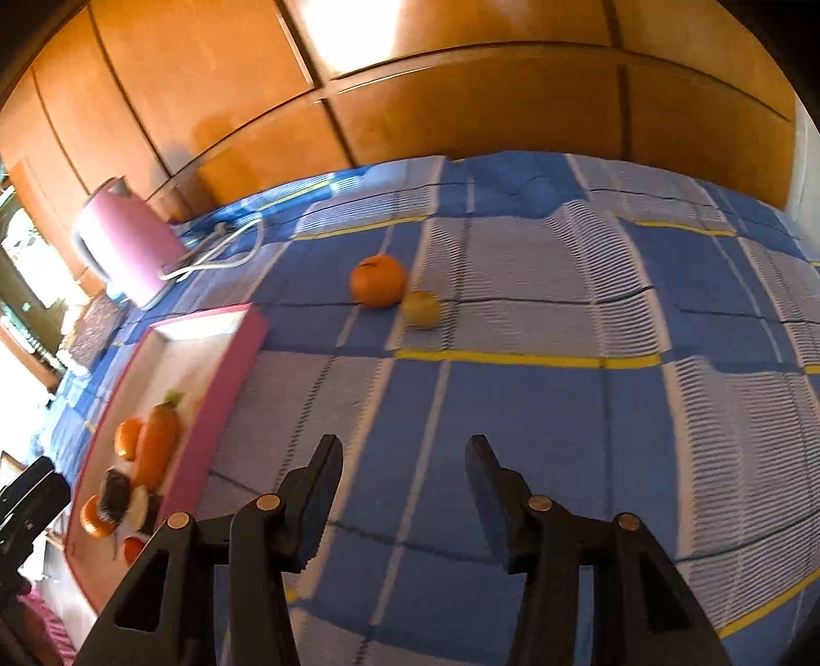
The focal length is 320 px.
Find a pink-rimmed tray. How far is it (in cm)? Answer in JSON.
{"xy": [225, 378], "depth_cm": 20.1}
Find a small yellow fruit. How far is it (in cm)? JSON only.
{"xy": [422, 309], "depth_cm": 19.3}
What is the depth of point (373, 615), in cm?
10.6
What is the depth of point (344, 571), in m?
0.122
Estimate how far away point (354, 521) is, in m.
0.138
